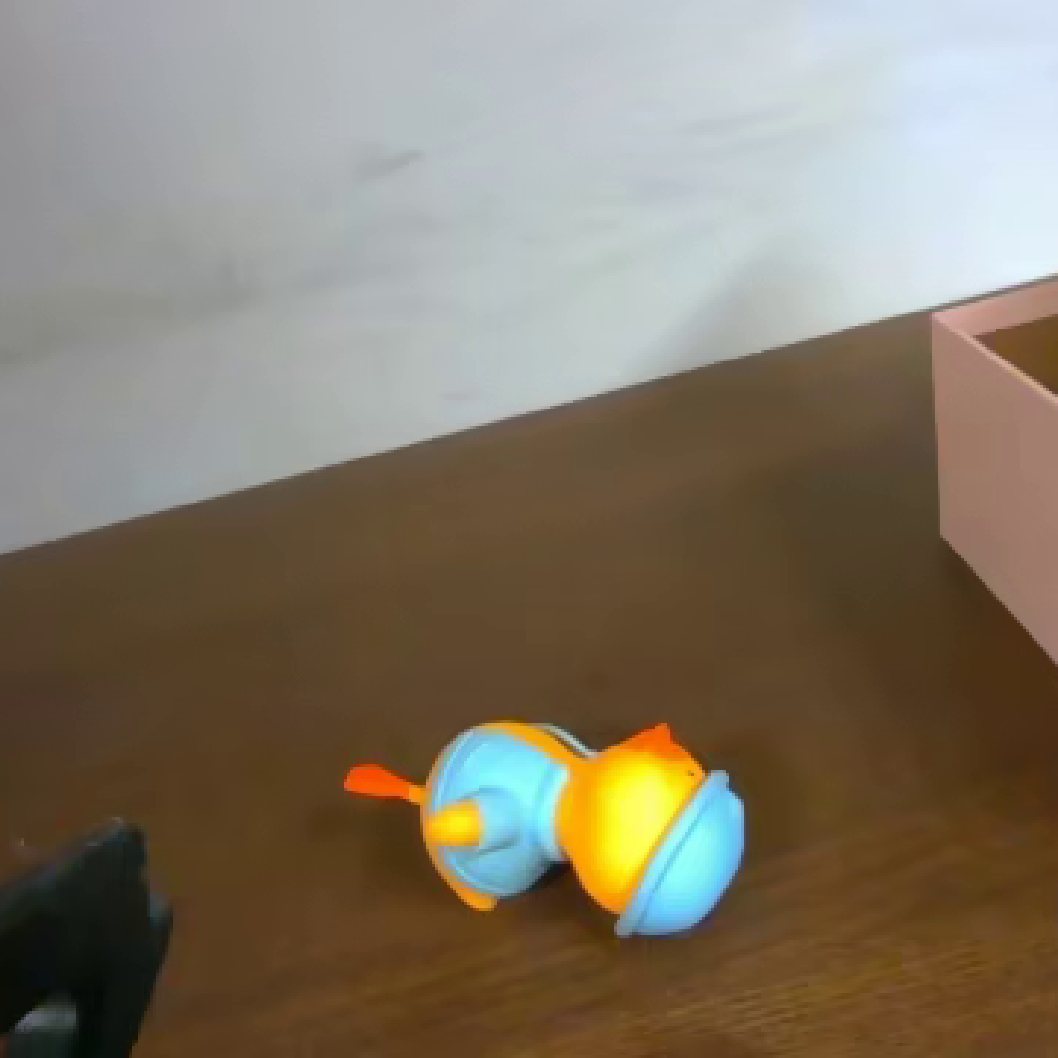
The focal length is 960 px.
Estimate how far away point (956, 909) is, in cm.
26.5
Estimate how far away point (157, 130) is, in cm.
52.5
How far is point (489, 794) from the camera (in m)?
0.278
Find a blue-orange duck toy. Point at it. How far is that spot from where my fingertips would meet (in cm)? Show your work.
Where the fingertips would meet: at (615, 869), depth ≈ 9.5 cm
Blue-orange duck toy: at (533, 803), depth ≈ 27.7 cm
Ahead = object depth - fingertip depth = 27.7 - 9.5 = 18.2 cm
Right of the fingertips ≈ -2.6 cm
Down from the fingertips ≈ 4.5 cm
Distance = √(ahead² + right² + down²) = √(18.2² + (-2.6)² + 4.5²) = 18.9 cm
